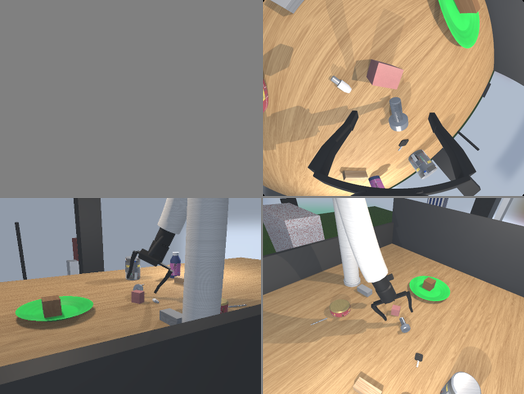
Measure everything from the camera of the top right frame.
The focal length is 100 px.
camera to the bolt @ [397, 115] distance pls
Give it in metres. 0.177 meters.
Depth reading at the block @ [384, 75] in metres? 0.118 meters.
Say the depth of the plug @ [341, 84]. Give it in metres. 0.125 meters.
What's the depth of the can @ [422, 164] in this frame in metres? 0.301 meters.
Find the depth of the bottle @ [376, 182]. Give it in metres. 0.304 meters.
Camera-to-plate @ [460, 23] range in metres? 0.168 meters.
